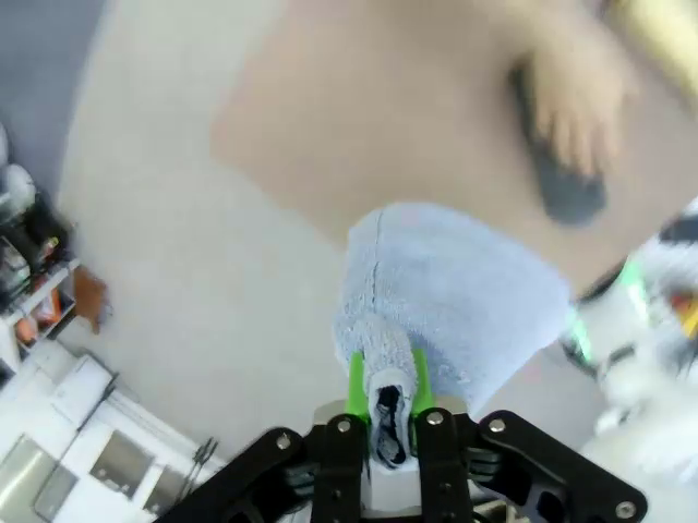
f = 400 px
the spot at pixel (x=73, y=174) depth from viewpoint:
181 centimetres
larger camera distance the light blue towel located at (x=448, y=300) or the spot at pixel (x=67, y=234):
the spot at pixel (x=67, y=234)
